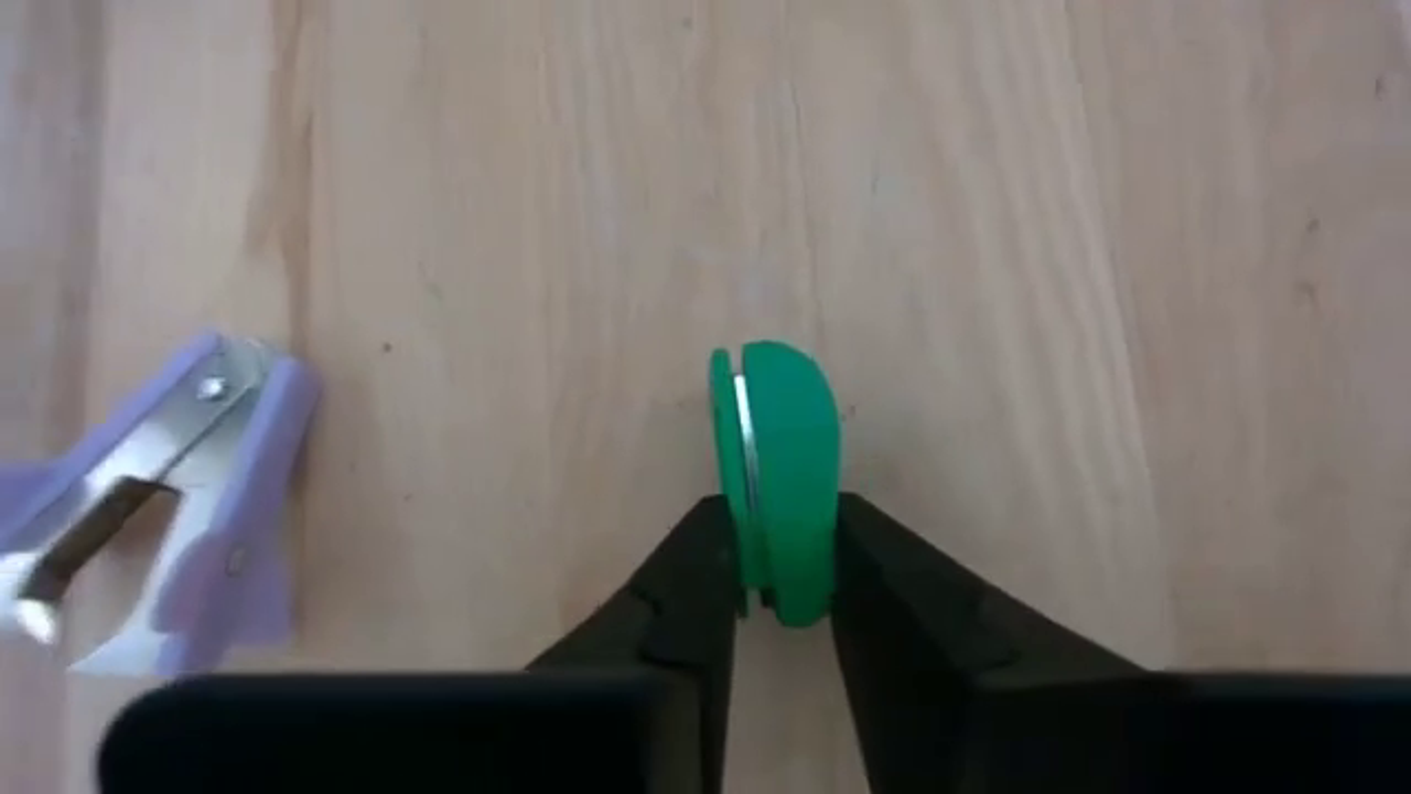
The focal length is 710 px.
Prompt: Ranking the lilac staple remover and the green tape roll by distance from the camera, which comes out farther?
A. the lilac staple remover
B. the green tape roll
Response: A

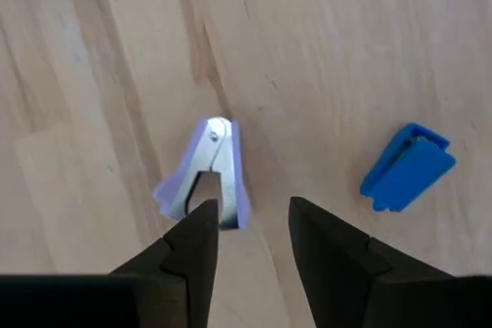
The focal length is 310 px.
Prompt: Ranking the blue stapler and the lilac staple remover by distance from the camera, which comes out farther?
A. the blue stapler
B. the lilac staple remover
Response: B

